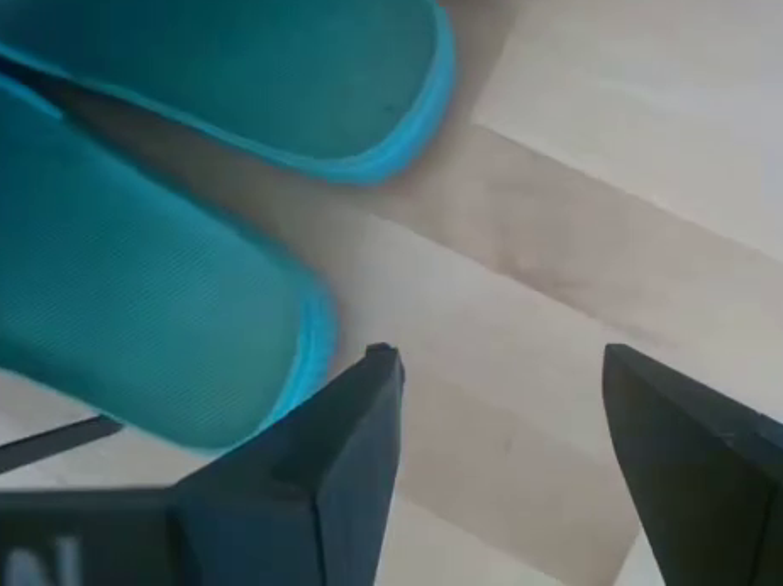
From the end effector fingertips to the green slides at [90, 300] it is 19 centimeters.
